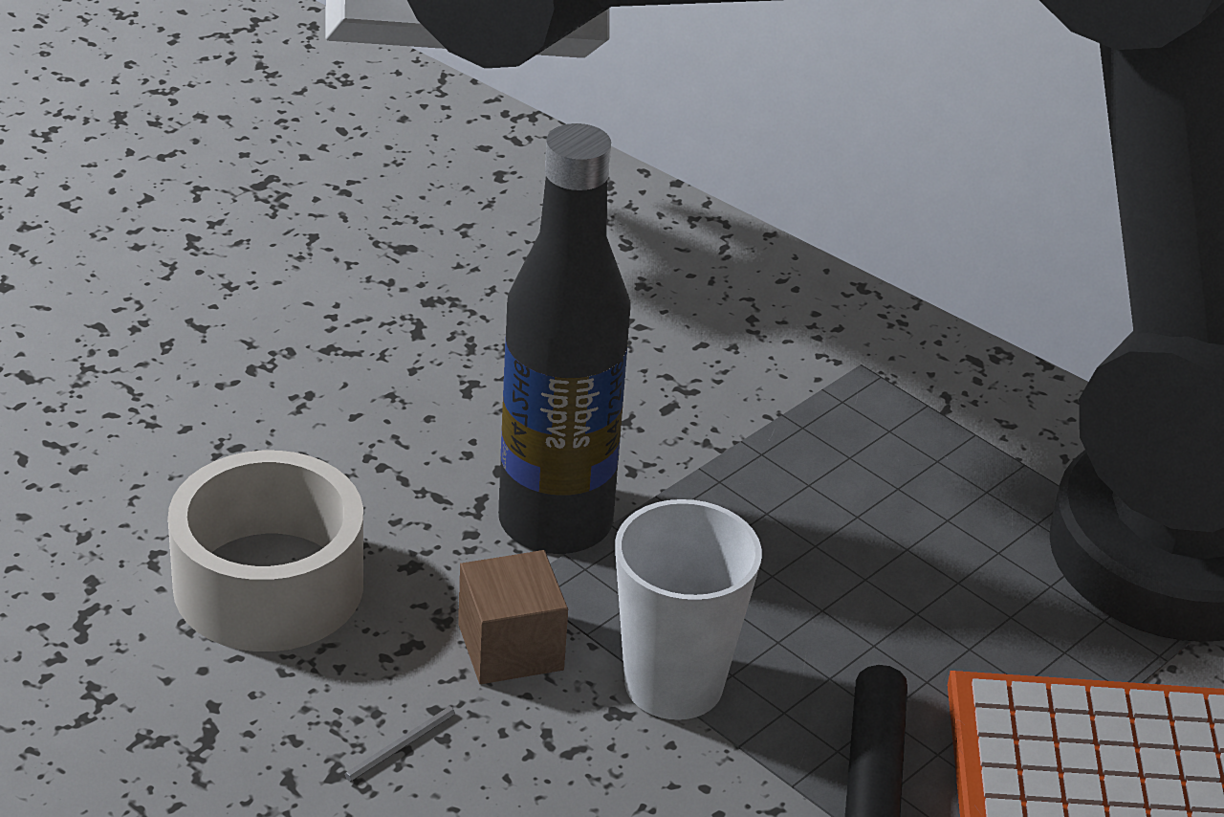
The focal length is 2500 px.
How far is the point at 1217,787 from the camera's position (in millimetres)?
1155

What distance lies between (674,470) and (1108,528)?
23.1cm

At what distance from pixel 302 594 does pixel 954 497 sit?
35.8 centimetres

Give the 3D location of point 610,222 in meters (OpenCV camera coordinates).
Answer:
(-0.001, -0.112, 1.509)

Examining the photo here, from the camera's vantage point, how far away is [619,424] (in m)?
1.248

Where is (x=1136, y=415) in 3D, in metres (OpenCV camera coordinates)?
(0.252, 0.003, 1.200)

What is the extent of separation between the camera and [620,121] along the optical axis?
6.216 feet

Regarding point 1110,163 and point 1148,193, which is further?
point 1110,163

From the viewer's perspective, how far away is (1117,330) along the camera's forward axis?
1.685 metres

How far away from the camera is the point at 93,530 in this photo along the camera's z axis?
4.172 ft

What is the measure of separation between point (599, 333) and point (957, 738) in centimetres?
25.5

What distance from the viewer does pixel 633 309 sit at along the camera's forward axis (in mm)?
1443

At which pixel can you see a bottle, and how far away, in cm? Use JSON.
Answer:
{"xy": [565, 360], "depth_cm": 119.7}

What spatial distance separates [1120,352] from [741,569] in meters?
0.210

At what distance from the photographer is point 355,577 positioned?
1224 millimetres

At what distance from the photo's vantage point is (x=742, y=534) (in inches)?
46.04

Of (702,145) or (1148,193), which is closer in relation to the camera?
(1148,193)

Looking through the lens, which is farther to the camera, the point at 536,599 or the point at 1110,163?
the point at 1110,163
